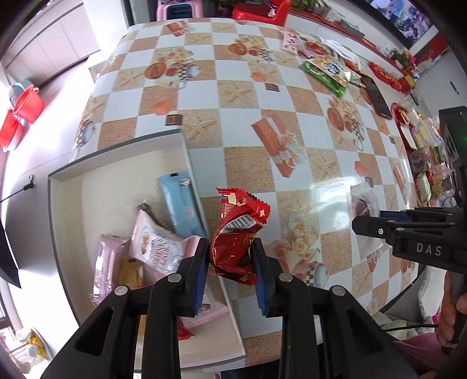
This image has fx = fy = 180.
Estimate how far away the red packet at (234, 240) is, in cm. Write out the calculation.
True size ≈ 5.2 cm
Edge pixels: (227, 277), (245, 191)
Apparent size = √((245 - 227)² + (277 - 191)²) = 88 px
Depth = focal length · true size / apparent size = 180 · 5.2 / 88 = 10.6 cm
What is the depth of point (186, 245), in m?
0.158
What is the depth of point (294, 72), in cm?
27.7
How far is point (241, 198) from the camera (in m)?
0.106
